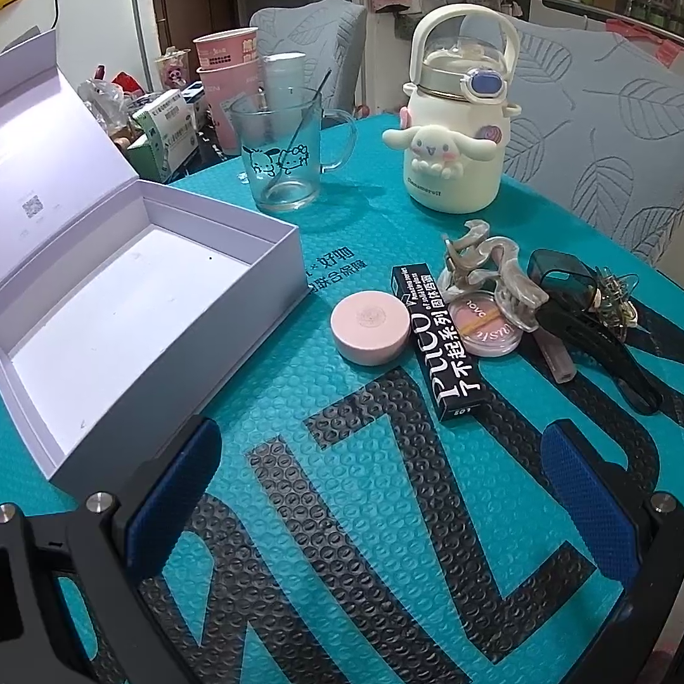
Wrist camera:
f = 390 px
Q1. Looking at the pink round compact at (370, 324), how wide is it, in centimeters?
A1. approximately 4.8 centimeters

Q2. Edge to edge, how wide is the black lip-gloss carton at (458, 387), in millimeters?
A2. approximately 29 millimeters

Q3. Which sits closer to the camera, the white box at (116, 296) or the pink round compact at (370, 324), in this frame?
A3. the pink round compact

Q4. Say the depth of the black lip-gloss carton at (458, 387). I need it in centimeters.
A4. approximately 21.2 centimeters

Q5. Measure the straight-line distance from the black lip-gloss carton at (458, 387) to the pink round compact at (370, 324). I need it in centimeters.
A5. approximately 6.7 centimeters

